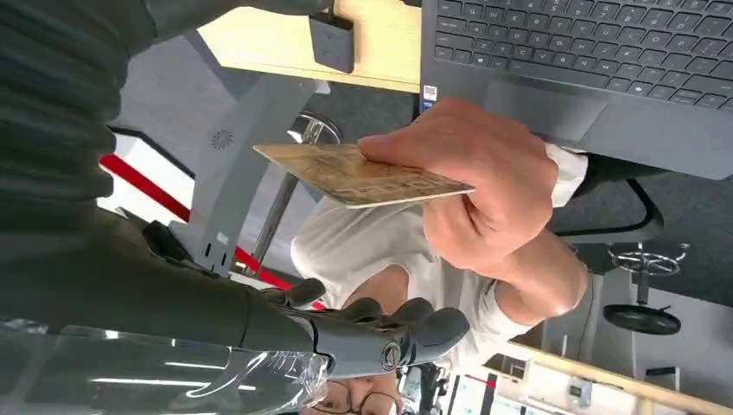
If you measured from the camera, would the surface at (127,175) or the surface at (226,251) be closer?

the surface at (127,175)

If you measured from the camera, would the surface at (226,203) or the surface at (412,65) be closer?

the surface at (412,65)

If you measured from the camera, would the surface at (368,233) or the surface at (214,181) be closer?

the surface at (368,233)

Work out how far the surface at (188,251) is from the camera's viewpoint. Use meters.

1.26 metres

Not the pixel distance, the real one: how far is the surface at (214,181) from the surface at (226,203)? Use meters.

0.09 metres

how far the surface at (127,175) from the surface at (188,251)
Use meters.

0.30 metres

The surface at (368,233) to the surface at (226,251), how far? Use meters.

0.92 metres

